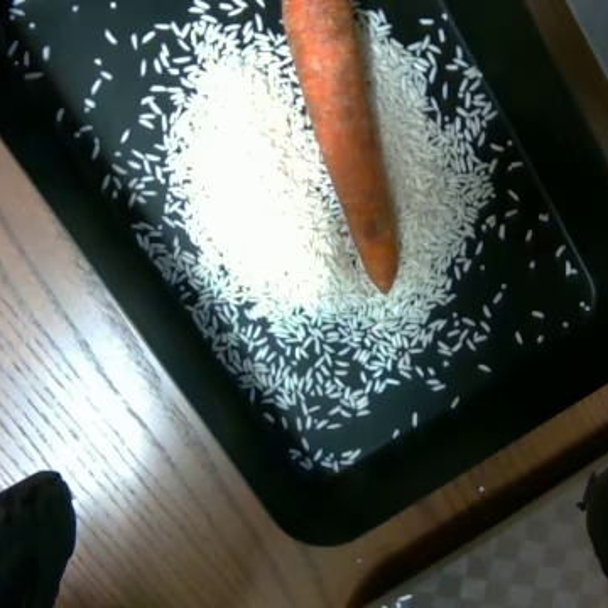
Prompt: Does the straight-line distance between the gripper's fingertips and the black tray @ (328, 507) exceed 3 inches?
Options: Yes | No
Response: Yes

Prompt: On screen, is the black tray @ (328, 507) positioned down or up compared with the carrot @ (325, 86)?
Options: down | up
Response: down

